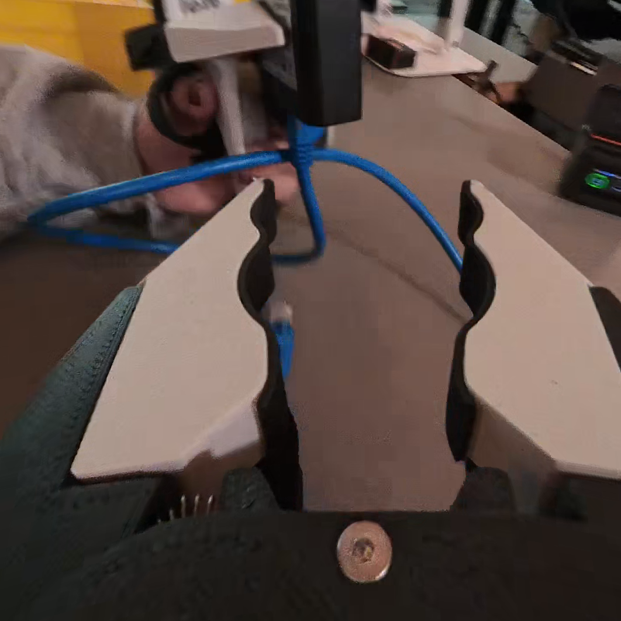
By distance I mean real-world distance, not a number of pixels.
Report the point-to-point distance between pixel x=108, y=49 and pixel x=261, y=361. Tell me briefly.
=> Best guess: 0.341 metres.
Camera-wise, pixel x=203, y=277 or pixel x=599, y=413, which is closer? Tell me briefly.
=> The nearer one is pixel x=599, y=413.
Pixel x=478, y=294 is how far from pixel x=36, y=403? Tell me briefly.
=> About 0.080 metres apart.
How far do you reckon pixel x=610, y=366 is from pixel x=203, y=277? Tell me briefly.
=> The distance is about 0.076 metres.
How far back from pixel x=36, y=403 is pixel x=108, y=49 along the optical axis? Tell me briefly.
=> It's 0.247 metres deeper.
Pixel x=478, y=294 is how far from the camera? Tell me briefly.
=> 0.098 metres.
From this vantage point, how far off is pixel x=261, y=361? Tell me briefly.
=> Looks like 0.081 metres.
